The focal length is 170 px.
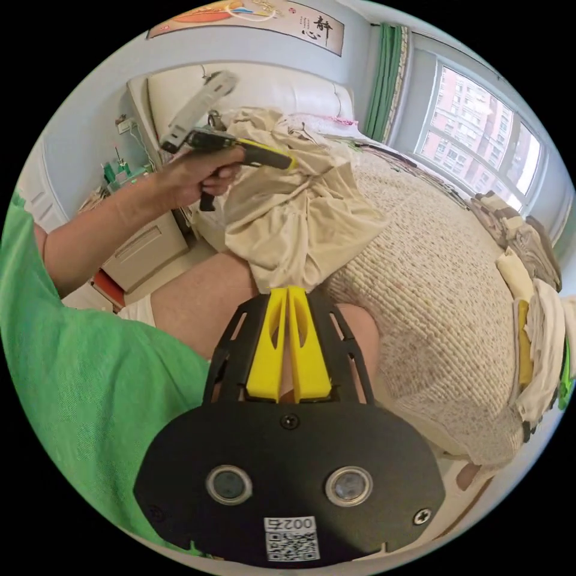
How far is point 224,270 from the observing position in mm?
280

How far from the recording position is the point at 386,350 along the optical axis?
0.31 meters

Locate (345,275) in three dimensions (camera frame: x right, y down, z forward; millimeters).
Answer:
(101, -31, 295)

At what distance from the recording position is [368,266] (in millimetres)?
282

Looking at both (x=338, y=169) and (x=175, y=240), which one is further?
(x=175, y=240)

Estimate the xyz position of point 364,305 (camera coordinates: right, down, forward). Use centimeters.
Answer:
(13.8, 2.5, 29.2)

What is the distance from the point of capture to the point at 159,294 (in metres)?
0.25

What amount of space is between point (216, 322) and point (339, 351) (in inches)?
9.09

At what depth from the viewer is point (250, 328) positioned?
8.4cm

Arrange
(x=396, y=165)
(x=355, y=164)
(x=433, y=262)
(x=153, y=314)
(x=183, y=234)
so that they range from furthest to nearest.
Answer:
(x=183, y=234) → (x=396, y=165) → (x=355, y=164) → (x=433, y=262) → (x=153, y=314)

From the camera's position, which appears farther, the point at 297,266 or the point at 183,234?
the point at 183,234

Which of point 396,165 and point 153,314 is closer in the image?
point 153,314

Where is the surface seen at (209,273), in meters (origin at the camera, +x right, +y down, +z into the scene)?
(-0.141, -0.033, 0.276)

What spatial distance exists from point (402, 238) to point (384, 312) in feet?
0.59

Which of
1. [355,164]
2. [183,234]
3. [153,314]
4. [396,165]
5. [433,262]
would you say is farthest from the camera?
[183,234]

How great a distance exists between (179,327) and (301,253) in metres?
0.23

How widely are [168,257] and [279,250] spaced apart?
1091 millimetres

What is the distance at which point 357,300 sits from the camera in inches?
11.77

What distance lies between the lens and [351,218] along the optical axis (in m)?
0.30

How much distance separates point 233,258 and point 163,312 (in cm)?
15.5

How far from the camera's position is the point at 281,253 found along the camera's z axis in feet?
0.85

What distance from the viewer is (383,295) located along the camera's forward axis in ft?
0.87
